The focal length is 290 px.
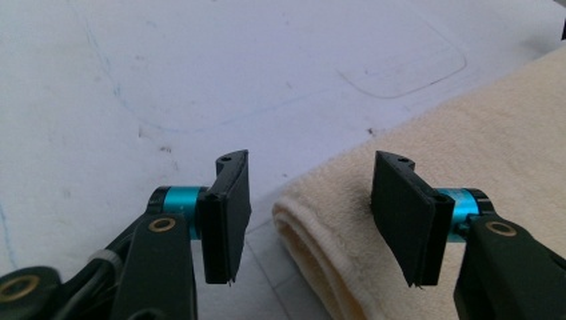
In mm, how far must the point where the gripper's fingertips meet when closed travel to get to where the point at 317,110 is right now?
71

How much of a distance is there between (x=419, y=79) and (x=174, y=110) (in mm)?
180

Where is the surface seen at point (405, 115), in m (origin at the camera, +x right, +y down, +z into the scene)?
(0.080, -0.030, 0.191)

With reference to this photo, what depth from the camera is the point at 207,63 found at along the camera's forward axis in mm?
174

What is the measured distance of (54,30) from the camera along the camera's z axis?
16.1 centimetres

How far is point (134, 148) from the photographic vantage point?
130 mm

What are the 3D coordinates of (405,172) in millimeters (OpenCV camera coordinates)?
(36, 4, 85)

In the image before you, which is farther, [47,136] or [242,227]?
[47,136]

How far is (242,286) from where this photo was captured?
0.109m

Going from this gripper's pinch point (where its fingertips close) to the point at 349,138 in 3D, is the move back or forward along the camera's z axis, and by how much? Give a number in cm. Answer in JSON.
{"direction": "forward", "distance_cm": 5.2}

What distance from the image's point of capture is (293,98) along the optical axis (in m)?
0.174

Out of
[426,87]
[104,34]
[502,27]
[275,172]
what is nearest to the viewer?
[275,172]

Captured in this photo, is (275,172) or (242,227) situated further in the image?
(275,172)

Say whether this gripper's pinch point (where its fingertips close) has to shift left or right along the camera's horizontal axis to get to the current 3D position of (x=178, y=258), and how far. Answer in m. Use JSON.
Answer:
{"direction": "left", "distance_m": 0.030}

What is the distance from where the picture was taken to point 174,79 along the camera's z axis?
0.526 ft

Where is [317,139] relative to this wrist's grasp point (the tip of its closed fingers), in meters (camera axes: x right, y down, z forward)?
(0.009, -0.019, 0.046)

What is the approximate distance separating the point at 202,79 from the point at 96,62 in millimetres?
55

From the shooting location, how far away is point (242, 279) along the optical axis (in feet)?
0.361

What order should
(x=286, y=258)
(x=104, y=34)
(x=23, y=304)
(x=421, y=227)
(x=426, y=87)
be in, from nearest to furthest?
(x=23, y=304), (x=421, y=227), (x=286, y=258), (x=104, y=34), (x=426, y=87)

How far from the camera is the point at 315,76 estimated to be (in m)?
0.191

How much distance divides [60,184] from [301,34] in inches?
7.01

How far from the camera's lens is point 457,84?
0.751 ft

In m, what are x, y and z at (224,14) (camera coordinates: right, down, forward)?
(-0.042, -0.106, 0.208)

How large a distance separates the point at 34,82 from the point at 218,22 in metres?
0.114

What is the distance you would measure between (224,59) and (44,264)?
5.34 inches

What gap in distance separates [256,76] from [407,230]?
132mm
